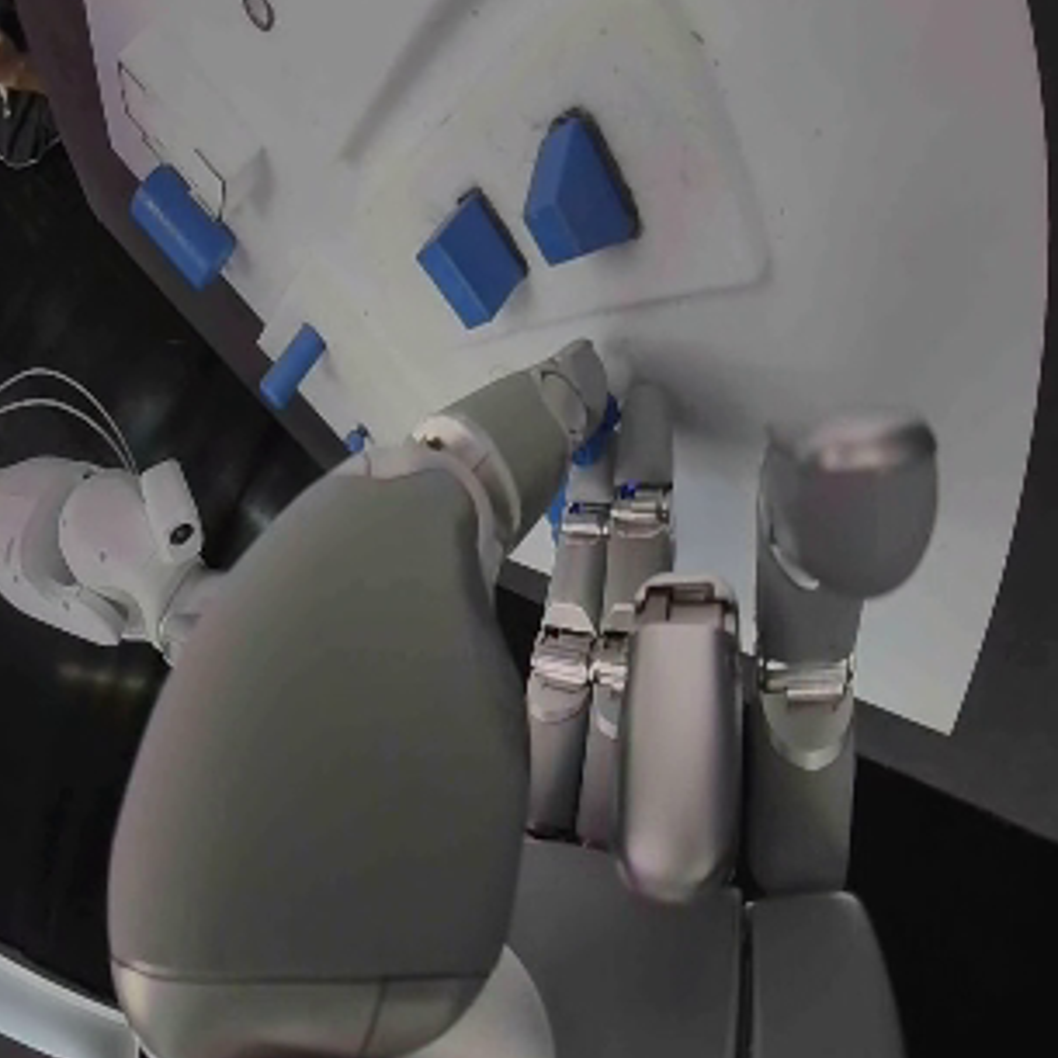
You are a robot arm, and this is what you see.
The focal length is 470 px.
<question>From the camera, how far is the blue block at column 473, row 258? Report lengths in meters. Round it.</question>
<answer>approx. 0.10 meters</answer>
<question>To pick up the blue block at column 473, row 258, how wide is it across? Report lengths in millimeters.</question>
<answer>approx. 20 millimeters</answer>
